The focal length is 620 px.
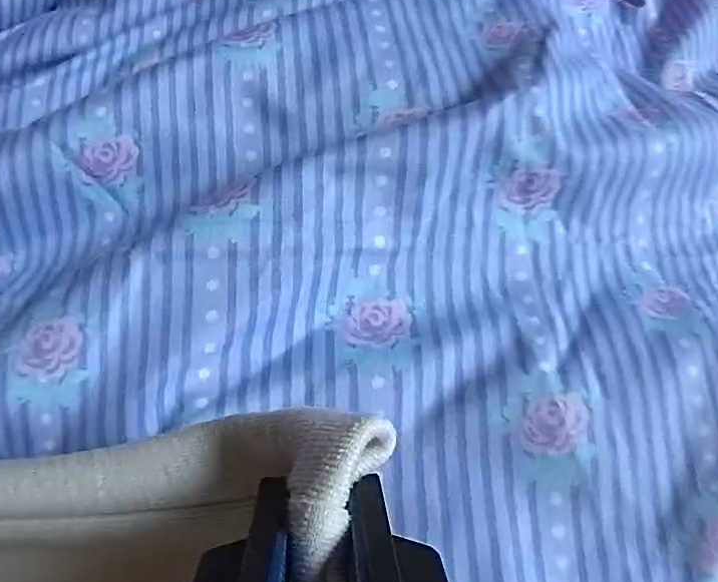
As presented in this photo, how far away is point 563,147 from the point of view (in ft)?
0.67

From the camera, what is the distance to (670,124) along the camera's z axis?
221mm

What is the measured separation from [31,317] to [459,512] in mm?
142

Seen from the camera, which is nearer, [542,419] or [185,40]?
[542,419]

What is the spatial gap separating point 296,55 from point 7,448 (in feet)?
0.55

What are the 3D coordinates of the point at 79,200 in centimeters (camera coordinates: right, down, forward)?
(-9.6, -3.2, 19.7)

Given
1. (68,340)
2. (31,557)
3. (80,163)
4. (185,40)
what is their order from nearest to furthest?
1. (31,557)
2. (68,340)
3. (80,163)
4. (185,40)

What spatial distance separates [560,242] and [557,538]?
9.6cm

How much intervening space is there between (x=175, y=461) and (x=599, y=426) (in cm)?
11.9

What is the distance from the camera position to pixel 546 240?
19.9 cm

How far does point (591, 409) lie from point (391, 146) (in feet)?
0.34

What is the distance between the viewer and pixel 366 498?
0.326 ft

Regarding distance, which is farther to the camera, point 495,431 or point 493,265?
point 493,265

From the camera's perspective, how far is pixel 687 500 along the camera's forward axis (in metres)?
0.16

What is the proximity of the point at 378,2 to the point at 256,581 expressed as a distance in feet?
0.73

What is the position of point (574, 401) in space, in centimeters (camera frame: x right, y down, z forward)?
(6.4, 3.2, 17.4)

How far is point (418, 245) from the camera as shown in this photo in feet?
0.63

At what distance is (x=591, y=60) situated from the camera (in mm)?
235

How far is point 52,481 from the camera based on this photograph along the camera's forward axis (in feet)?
0.45

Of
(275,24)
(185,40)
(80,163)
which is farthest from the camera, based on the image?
(185,40)

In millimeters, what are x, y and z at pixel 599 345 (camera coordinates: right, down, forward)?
(76, 16, 184)

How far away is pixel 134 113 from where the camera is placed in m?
0.20

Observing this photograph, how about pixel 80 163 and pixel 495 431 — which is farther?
pixel 80 163
